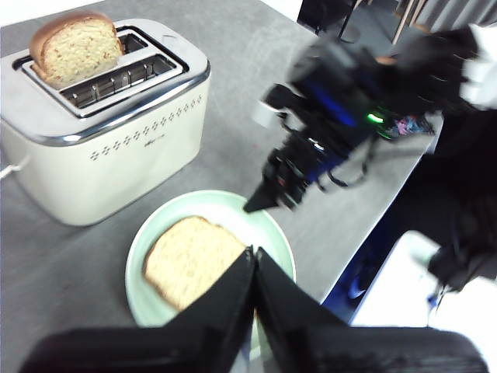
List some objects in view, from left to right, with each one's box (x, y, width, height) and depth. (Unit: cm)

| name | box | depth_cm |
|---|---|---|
| cream toaster | [0, 19, 210, 206] | 36.4 |
| bread slice | [30, 12, 93, 77] | 39.8 |
| light green plate | [125, 190, 171, 137] | 49.2 |
| bread slice | [144, 216, 101, 95] | 43.4 |

